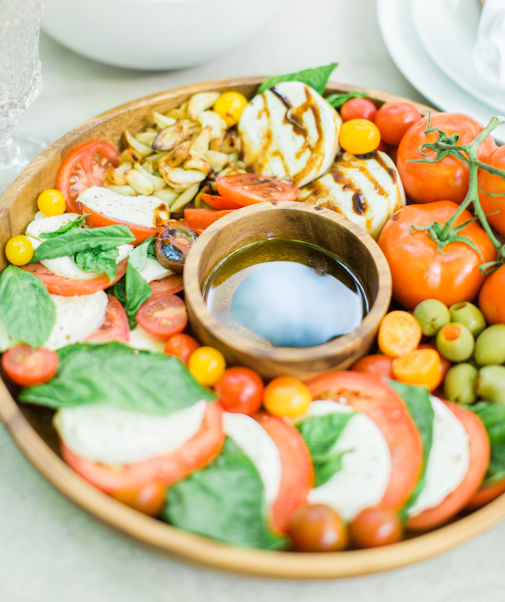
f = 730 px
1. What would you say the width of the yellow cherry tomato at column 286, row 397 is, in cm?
2.4
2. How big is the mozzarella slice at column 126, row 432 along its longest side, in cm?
6.4
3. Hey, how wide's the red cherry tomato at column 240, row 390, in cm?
2.5
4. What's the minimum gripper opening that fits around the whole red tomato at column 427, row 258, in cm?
6.5
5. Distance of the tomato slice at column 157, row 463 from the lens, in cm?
33.1
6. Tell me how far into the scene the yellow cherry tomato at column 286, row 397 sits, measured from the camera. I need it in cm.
35.7
